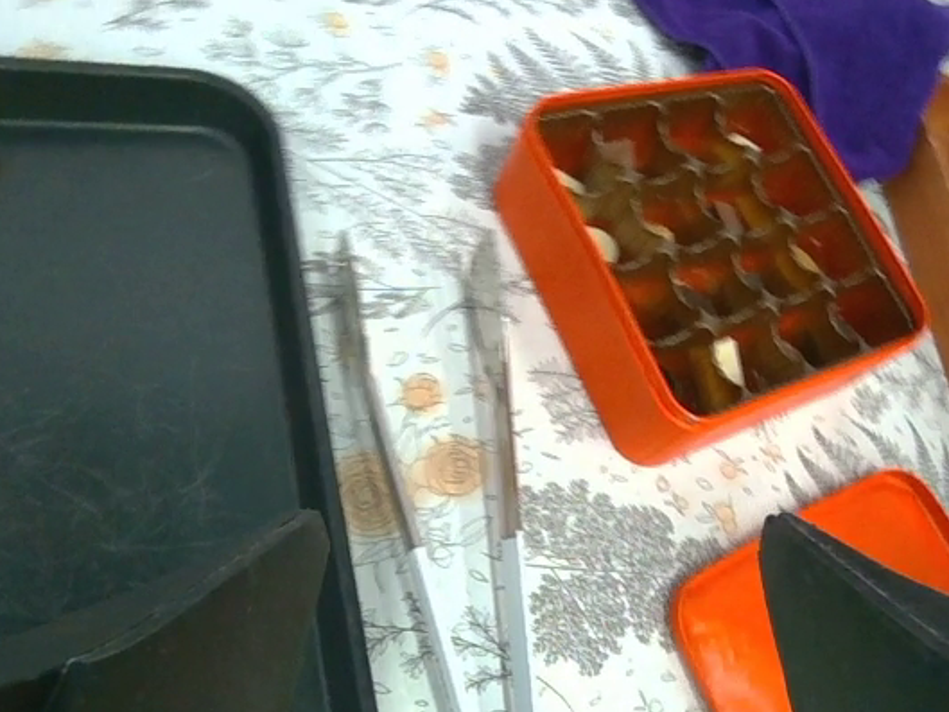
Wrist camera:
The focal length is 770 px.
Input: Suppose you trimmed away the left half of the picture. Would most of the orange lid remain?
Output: yes
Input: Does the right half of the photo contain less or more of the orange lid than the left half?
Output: more
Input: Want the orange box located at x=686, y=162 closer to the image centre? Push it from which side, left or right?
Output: right
